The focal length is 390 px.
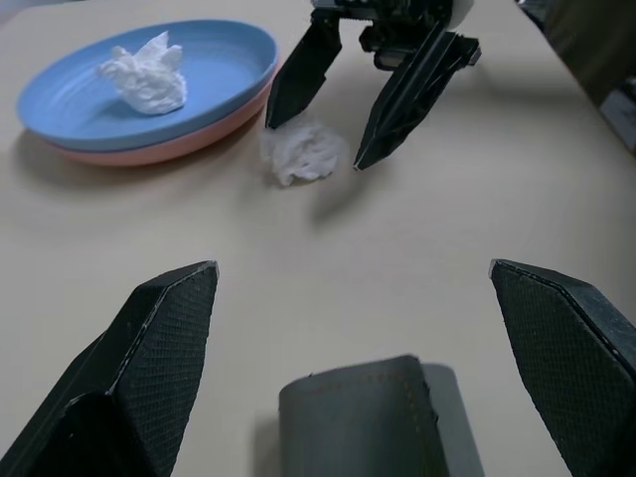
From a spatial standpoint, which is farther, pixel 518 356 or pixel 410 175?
pixel 410 175

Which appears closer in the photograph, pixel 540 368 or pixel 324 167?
pixel 540 368

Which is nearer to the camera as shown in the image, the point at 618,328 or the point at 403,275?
the point at 618,328

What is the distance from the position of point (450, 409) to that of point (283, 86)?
0.624 feet

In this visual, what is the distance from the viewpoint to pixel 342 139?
25.6cm

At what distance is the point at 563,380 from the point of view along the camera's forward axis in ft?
0.236

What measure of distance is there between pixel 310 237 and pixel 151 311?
0.147m

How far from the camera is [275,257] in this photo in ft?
0.677

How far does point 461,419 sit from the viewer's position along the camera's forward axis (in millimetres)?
120

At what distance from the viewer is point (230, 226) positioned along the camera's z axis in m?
0.225

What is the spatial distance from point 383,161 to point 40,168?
0.243m

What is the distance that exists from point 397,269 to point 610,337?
130mm

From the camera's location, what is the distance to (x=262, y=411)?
0.503 ft

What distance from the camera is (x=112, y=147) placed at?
0.772 ft

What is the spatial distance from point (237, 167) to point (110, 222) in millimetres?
84

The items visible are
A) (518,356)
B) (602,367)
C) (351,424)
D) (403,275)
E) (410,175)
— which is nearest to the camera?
(602,367)

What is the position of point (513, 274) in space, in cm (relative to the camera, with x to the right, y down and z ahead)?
(4.4, 0.9, 9.1)

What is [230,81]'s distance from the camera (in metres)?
0.314

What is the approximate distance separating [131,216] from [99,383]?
20.3cm

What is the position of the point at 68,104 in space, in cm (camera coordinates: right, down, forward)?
(-20.0, -10.5, 31.1)

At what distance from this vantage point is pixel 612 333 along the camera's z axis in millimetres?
63

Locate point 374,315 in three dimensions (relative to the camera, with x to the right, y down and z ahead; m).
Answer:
(0.024, 0.035, 0.177)

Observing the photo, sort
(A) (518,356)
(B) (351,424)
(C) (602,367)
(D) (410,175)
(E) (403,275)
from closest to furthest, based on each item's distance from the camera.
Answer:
(C) (602,367), (A) (518,356), (B) (351,424), (E) (403,275), (D) (410,175)
